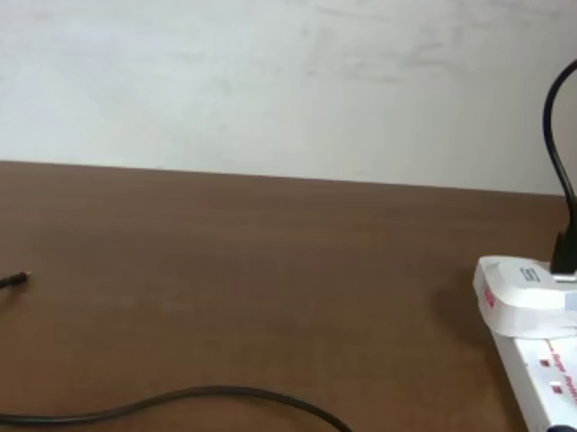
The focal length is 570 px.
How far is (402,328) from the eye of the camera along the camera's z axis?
401mm

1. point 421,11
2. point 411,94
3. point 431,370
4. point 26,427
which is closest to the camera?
point 26,427

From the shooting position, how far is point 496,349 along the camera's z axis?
1.261ft

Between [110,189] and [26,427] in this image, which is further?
[110,189]

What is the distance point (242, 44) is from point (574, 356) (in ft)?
1.347

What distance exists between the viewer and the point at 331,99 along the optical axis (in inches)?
23.51

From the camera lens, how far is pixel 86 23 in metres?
0.567

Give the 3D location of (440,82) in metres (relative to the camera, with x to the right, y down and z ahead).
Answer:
(0.154, -0.136, 0.586)

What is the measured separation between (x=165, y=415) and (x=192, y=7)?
1.317ft

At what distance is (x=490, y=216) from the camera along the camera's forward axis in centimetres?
57.6

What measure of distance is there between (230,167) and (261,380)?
13.10 inches

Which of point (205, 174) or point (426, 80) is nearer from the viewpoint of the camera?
point (426, 80)

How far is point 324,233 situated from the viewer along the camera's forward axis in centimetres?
52.1

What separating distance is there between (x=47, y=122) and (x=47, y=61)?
0.220 feet

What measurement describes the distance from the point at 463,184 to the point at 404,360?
1.048 ft

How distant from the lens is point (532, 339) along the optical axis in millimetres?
351

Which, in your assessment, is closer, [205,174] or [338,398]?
[338,398]

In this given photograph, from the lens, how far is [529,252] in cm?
51.3

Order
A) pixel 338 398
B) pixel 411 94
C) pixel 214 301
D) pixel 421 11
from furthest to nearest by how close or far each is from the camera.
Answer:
pixel 411 94
pixel 421 11
pixel 214 301
pixel 338 398

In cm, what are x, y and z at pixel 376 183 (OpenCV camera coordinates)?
(9.7, -3.6, 63.4)

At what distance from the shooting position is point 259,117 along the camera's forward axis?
60.7 cm

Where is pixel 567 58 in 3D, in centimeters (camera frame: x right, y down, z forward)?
(27.5, -15.6, 57.1)

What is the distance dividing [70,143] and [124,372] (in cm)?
36.3
